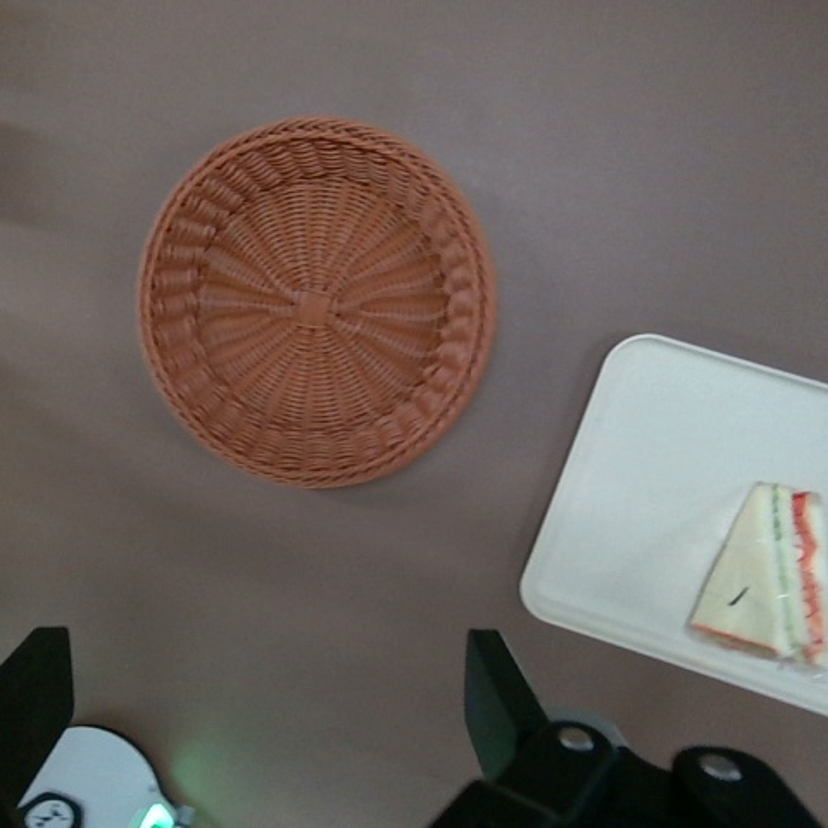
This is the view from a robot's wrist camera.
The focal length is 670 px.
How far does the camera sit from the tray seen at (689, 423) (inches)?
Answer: 21.9
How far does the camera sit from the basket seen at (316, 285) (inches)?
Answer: 22.5
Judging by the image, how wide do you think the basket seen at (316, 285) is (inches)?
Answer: 11.3
